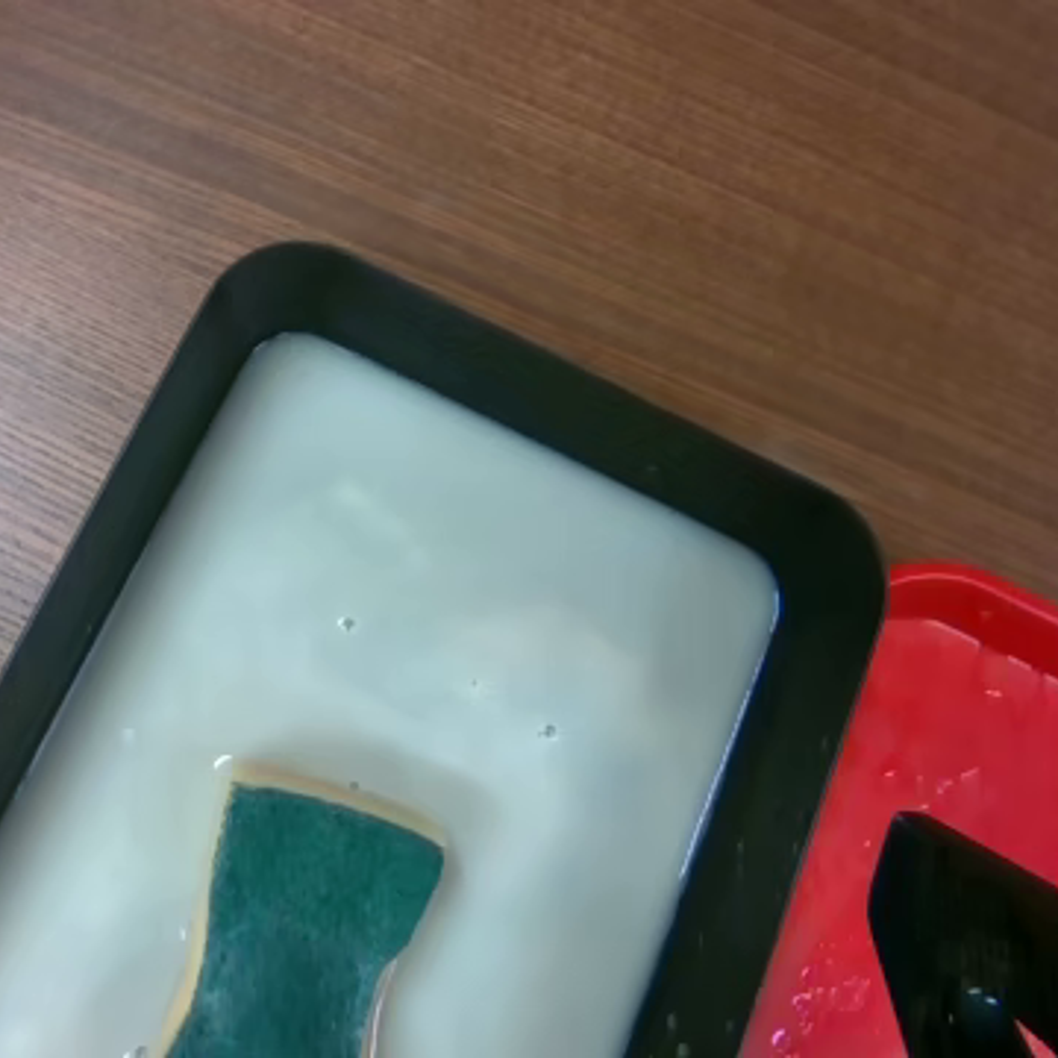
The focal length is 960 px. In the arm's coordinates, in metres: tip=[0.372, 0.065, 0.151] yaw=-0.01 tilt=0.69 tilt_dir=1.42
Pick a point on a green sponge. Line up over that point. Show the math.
Green sponge: at (327, 865)
Where the gripper would land: (321, 794)
Error right in the image: about 0.001 m
Error up in the image: about -0.017 m
Image right, in the arm's axes = (cos(yaw), sin(yaw)) = (cos(-0.01), sin(-0.01)) = (1.000, -0.010)
Image up, in the arm's axes = (-sin(yaw), cos(yaw)) = (0.010, 1.000)
Move = error right * image right + error up * image up = 0.001 * (1.000, -0.010) + (-0.017) * (0.010, 1.000) = (0.001, -0.017) m
Goal = tip + move = (0.372, 0.065) + (0.001, -0.017) = (0.373, 0.048) m
Distance to move = sqrt(0.001^2 + (-0.017)^2) = 0.017 m
Lined up to begin with (within 0.02 m)? 0.017 < 0.02, so yes
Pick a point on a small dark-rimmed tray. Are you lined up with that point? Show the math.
Small dark-rimmed tray: at (301, 289)
Where the gripper would land: (321, 794)
Error right in the image: about -0.010 m
Error up in the image: about 0.131 m
Image right, in the arm's axes = (cos(yaw), sin(yaw)) = (cos(-0.01), sin(-0.01)) = (1.000, -0.010)
Image up, in the arm's axes = (-sin(yaw), cos(yaw)) = (0.010, 1.000)
Move = error right * image right + error up * image up = -0.010 * (1.000, -0.010) + 0.131 * (0.010, 1.000) = (-0.009, 0.131) m
Goal = tip + move = (0.372, 0.065) + (-0.009, 0.131) = (0.363, 0.196) m
Distance to move = sqrt((-0.009)^2 + 0.131^2) = 0.131 m
Lined up (within 0.02 m)? 0.131 >= 0.02, so no
